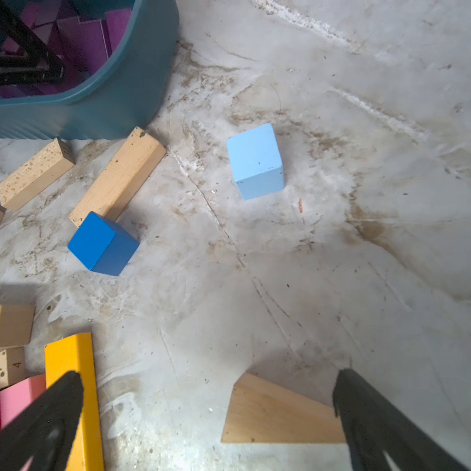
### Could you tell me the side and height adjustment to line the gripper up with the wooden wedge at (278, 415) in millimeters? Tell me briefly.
Slide 31 mm right and 37 mm down.

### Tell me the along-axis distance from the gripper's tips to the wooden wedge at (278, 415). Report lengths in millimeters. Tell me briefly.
About 12 mm.

